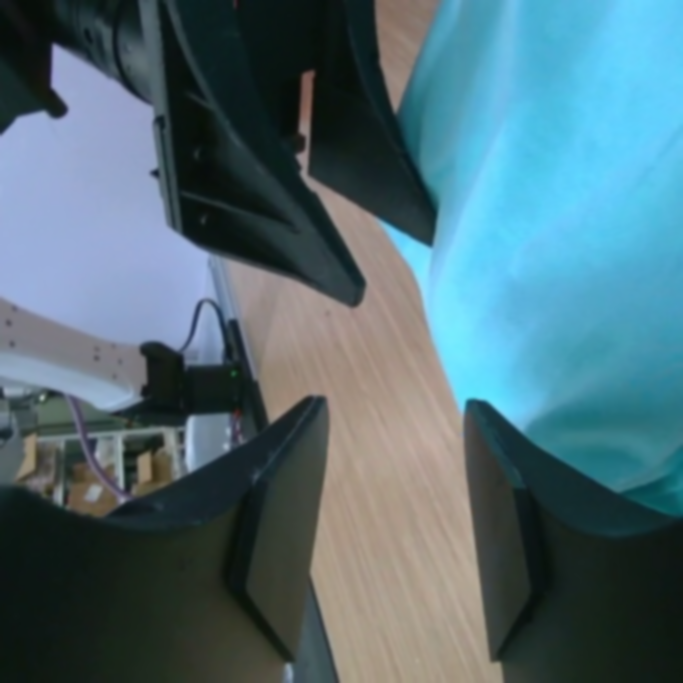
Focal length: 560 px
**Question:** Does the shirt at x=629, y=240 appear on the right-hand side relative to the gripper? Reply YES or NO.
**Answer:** YES.

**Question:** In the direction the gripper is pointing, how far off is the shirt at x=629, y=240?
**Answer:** 3.1 centimetres.

